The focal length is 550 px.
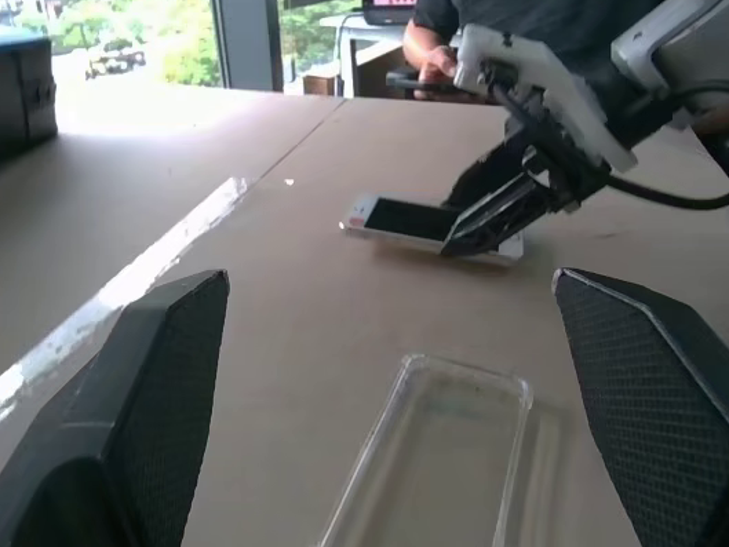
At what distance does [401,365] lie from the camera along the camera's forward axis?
0.27 metres

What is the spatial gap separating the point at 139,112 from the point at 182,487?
0.66m

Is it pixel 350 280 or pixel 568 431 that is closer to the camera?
pixel 568 431

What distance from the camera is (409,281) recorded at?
329mm

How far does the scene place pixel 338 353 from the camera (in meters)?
0.28

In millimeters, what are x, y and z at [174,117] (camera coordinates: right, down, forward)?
(-225, -184, 625)

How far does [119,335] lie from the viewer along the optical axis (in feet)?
0.23

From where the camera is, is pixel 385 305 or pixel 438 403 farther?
pixel 385 305

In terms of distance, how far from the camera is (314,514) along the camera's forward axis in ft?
0.66

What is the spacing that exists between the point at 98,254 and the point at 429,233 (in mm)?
218

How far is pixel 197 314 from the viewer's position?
0.08 m

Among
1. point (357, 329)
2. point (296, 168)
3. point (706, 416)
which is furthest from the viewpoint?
point (296, 168)

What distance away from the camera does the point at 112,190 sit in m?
0.44

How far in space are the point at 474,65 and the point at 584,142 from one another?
2.77 inches

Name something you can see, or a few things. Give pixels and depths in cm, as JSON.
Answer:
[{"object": "white smartphone", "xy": [432, 223], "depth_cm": 35.4}]

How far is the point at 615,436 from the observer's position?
8.3 cm

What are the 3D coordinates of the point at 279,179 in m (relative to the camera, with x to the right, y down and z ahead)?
(-0.074, -0.081, 0.464)

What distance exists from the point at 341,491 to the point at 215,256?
195mm
